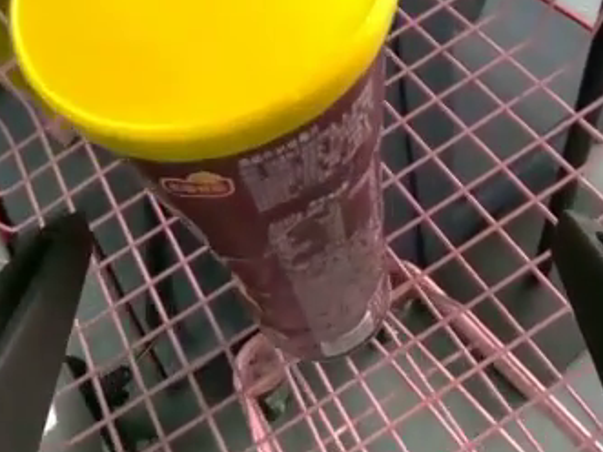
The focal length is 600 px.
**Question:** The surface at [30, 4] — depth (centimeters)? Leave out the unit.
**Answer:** 11.6

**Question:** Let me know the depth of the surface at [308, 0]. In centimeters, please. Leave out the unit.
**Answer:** 11.0

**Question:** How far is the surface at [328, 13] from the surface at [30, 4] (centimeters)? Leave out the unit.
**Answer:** 5.8

